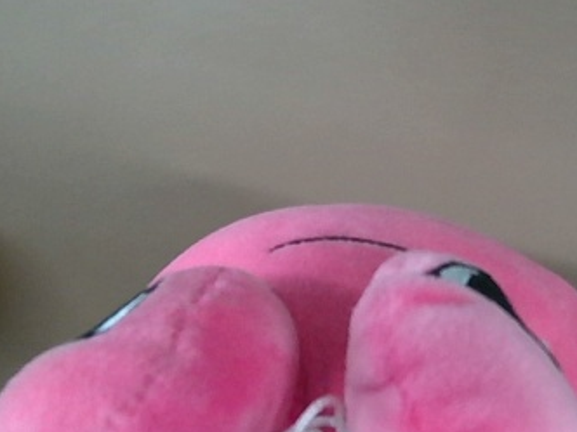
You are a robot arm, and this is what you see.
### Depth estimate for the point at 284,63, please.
I'd estimate 37.4 cm.

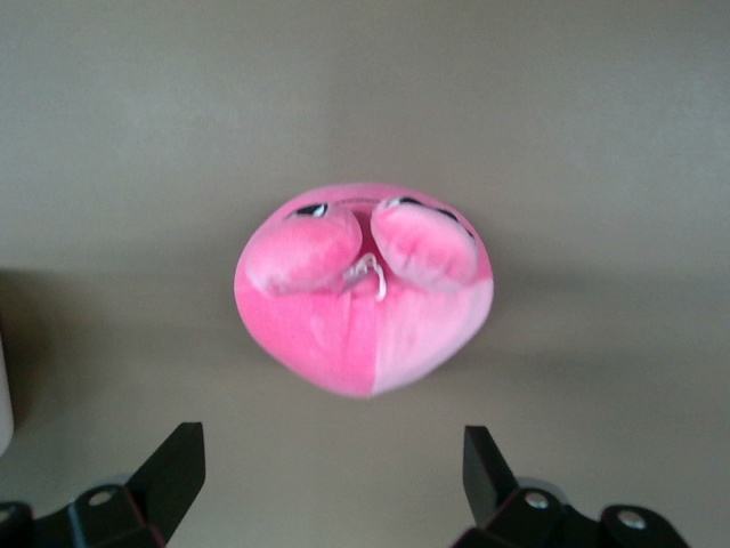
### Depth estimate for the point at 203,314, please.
I'd estimate 40.6 cm.

